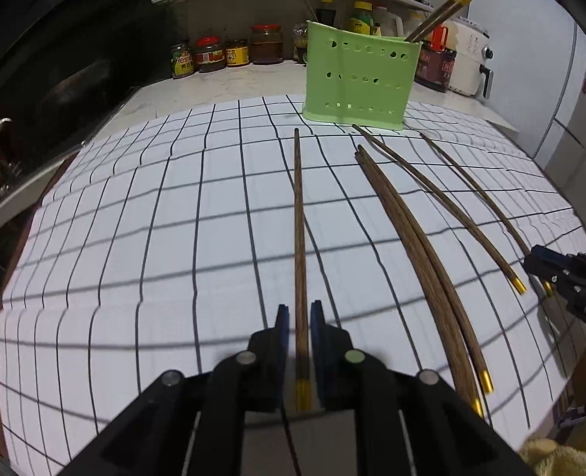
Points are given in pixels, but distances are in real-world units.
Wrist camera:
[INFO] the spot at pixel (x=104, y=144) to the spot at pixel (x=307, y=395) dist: 0.441 m.
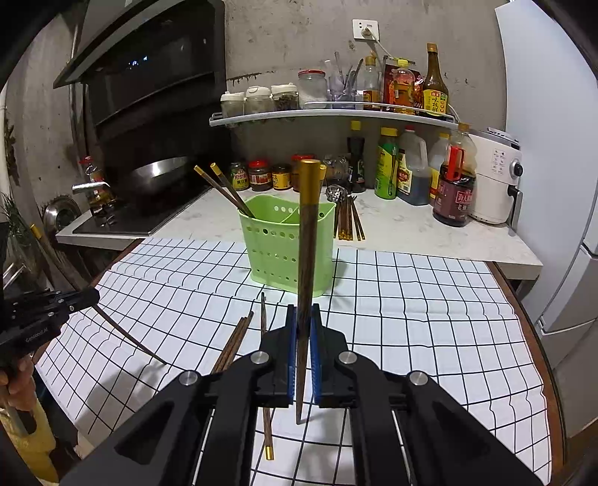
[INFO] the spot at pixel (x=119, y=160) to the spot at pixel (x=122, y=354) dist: 1.154 m.
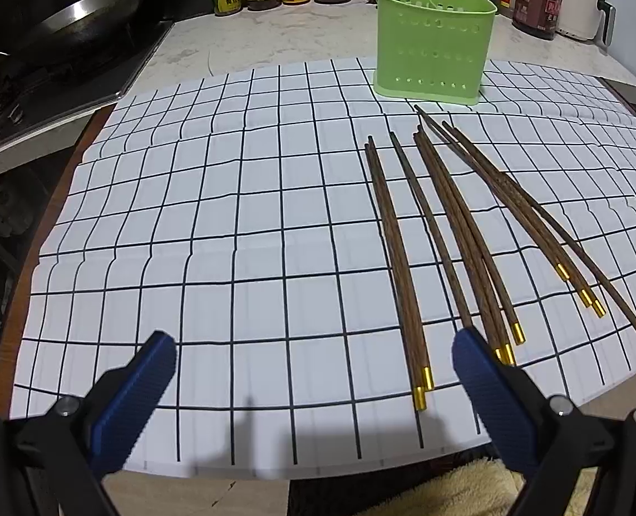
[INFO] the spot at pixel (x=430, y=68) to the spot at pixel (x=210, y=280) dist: 0.341 m.
